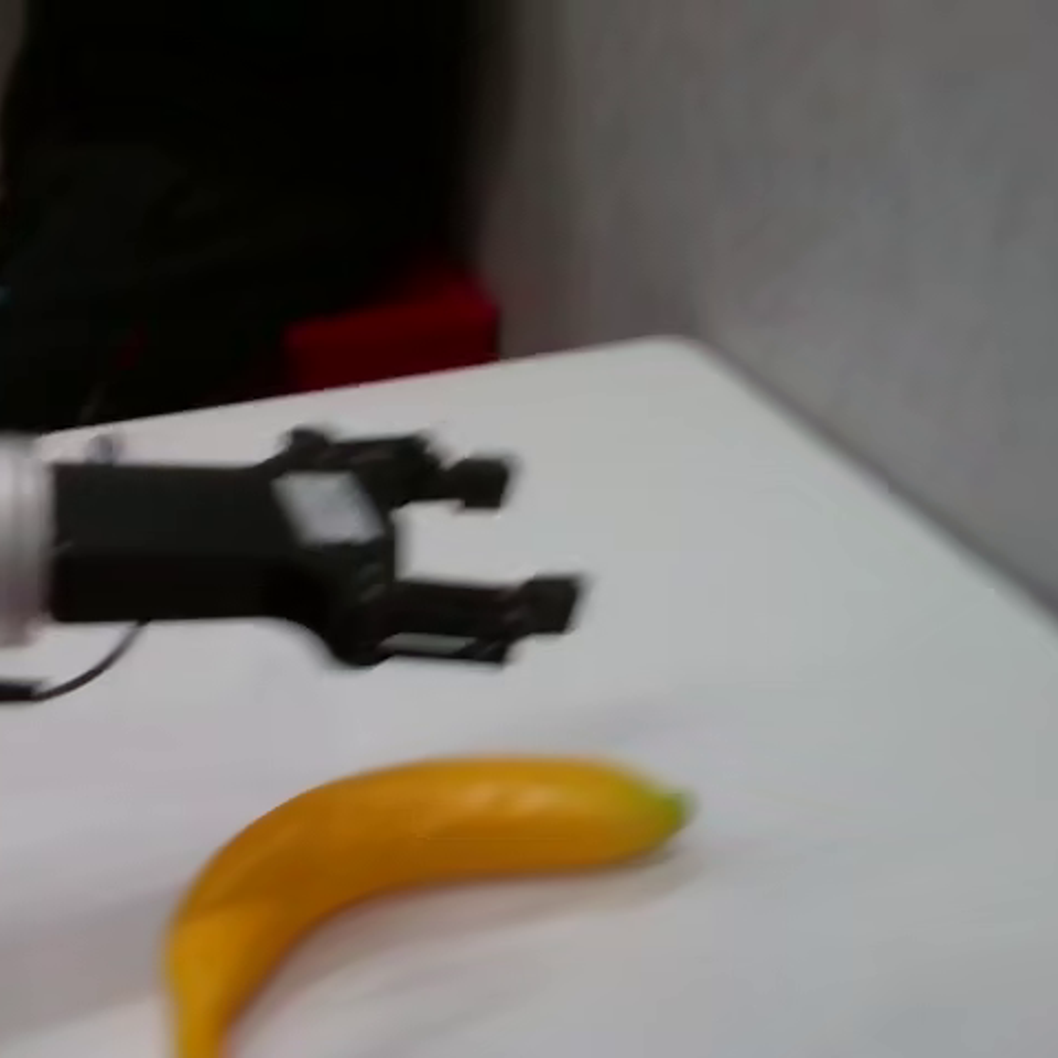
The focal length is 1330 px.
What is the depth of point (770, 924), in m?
0.49
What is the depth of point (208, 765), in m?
0.55
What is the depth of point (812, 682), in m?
0.61
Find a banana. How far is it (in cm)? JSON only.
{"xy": [406, 849], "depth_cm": 48.3}
